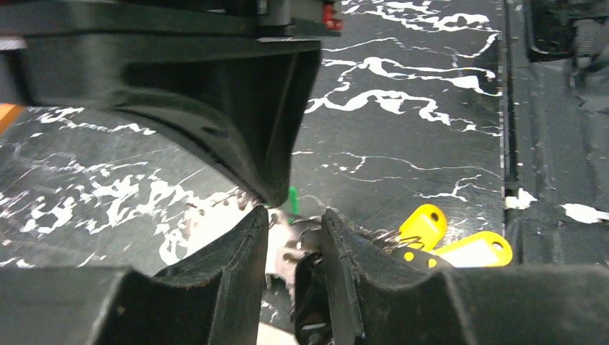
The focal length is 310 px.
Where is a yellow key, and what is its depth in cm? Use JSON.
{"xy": [482, 251], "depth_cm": 17.4}
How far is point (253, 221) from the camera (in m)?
0.12
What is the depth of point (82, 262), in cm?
22.3
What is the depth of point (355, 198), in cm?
21.2
